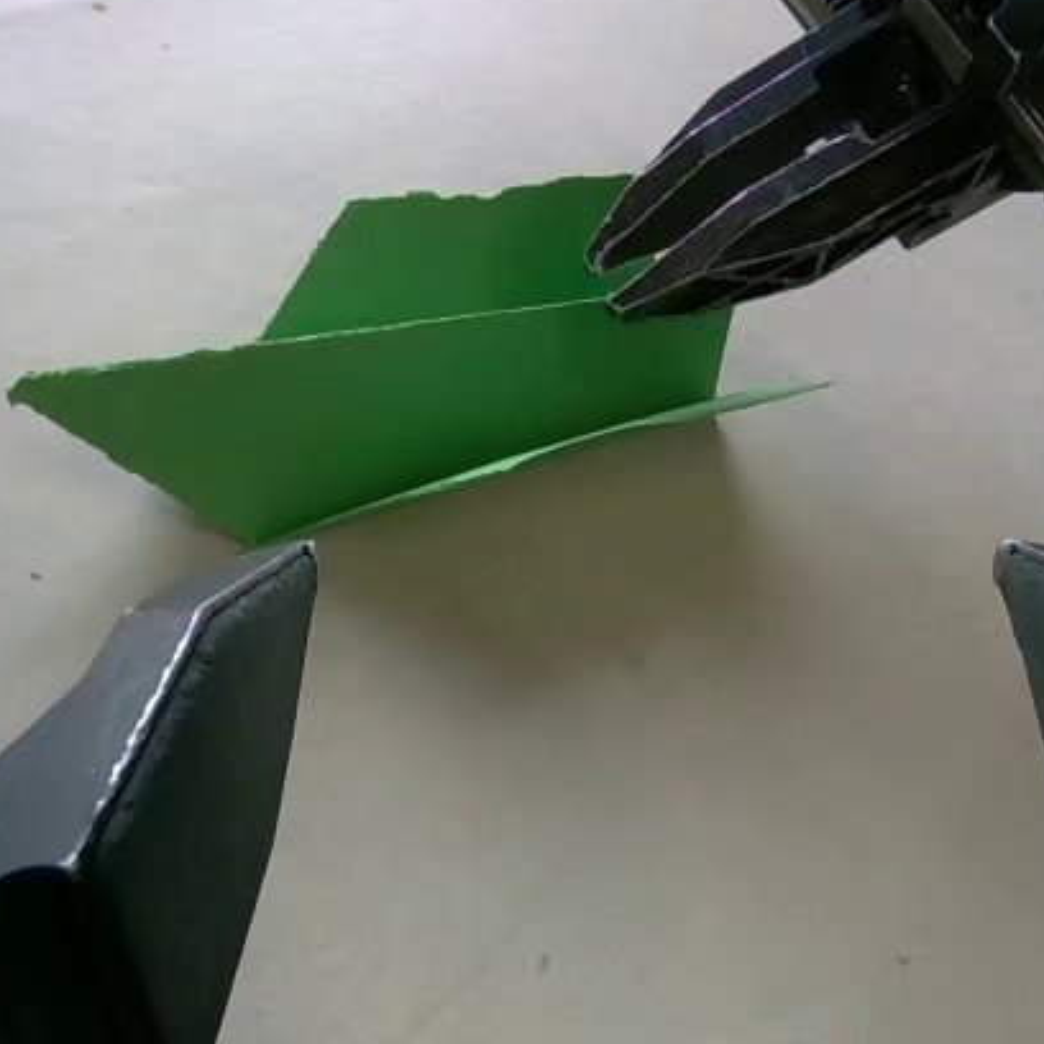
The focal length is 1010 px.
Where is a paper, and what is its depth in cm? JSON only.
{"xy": [443, 349], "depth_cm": 17.3}
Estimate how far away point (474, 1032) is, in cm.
14.1
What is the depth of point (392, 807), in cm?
15.7
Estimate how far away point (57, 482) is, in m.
0.169
